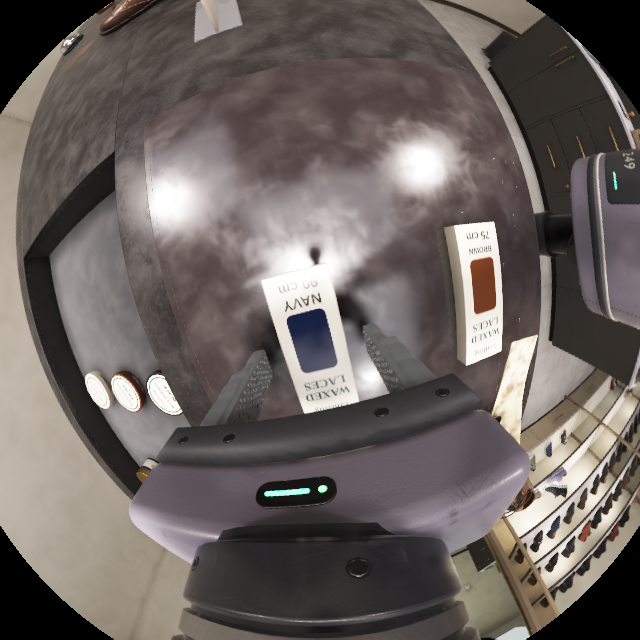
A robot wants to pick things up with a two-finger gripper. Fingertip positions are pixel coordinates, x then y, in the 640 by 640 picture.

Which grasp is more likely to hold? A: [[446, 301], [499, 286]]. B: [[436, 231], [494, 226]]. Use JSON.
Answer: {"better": "A", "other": "off_balance"}

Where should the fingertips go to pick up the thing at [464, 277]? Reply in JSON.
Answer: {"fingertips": [[438, 287], [502, 265]]}

